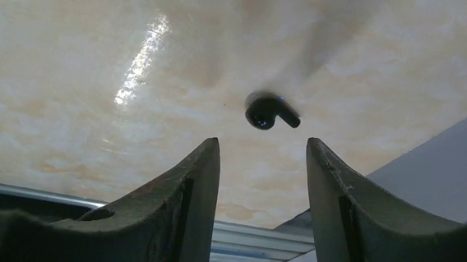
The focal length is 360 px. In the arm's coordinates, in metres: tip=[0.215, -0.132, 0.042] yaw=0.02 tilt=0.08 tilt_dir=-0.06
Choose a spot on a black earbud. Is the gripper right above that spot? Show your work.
Black earbud: pixel (268, 106)
Going straight down, the gripper lands at: (258, 85)
Offset right in the image ≈ 0.005 m
Offset up in the image ≈ -0.011 m
Image right, in the arm's axes = (cos(yaw), sin(yaw)) = (cos(0.02), sin(0.02)) = (1.000, 0.020)
Image up, in the arm's axes = (-sin(yaw), cos(yaw)) = (-0.020, 1.000)
Move = offset right × image right + offset up × image up = 0.005 × (1.000, 0.020) + (-0.011) × (-0.020, 1.000) = (0.005, -0.011) m
Target = tip + move = (0.215, -0.132) + (0.005, -0.011) = (0.220, -0.143) m
Distance to move = √(0.005² + (-0.011)²) = 0.012 m
Lined up (within 0.02 m)? 0.012 < 0.02, so yes
